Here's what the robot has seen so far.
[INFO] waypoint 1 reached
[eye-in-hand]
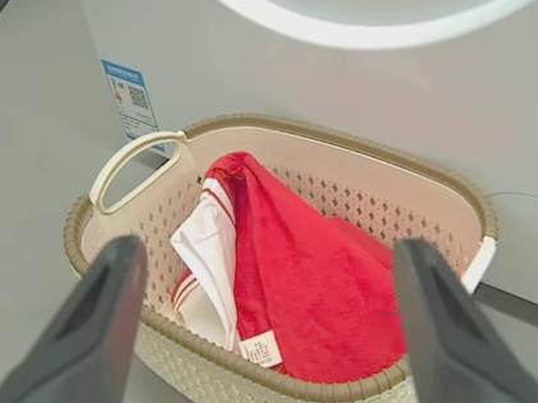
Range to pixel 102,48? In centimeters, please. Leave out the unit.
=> 66.5
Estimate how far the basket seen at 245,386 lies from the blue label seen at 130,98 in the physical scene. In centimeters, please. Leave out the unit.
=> 40.3
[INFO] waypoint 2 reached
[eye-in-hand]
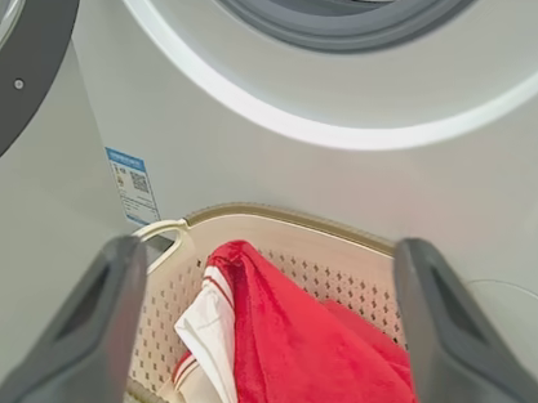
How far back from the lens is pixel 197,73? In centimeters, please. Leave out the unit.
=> 57.5
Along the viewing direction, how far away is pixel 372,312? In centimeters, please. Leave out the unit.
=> 56.3
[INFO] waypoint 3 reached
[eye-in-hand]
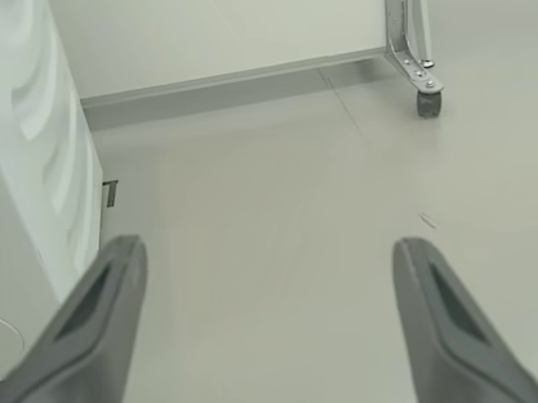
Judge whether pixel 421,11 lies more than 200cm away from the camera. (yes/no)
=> No
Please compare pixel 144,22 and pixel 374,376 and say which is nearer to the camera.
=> pixel 374,376
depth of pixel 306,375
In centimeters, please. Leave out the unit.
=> 65.0
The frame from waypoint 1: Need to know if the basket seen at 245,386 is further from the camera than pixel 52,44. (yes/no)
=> No
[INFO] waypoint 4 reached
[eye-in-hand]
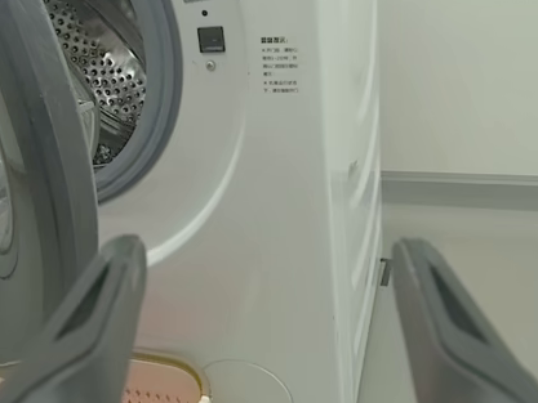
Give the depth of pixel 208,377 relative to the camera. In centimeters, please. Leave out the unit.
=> 65.5
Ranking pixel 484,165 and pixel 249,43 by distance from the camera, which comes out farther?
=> pixel 484,165
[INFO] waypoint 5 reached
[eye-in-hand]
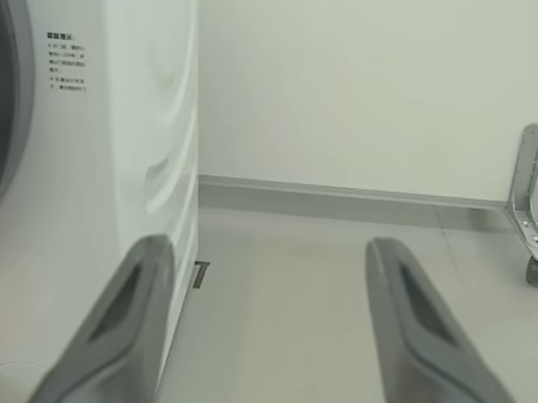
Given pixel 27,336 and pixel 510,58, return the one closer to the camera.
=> pixel 27,336
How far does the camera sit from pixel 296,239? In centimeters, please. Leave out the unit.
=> 116.4
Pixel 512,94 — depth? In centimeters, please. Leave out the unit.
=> 105.6
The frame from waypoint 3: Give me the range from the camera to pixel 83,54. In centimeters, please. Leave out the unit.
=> 110.6
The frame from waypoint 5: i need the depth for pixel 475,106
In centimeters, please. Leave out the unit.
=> 107.2
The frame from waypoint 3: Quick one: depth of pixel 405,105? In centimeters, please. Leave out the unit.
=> 114.1
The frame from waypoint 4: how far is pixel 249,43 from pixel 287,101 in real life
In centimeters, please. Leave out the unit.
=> 5.3
